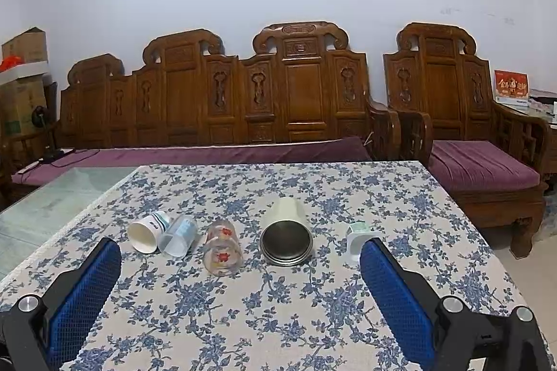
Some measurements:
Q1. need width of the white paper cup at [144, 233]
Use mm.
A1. My estimate is 58 mm.

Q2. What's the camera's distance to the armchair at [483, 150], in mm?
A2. About 1078 mm from the camera.

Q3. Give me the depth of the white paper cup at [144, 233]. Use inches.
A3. 21.8 in or so.

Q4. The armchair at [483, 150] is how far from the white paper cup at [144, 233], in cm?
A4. My estimate is 147.6 cm.

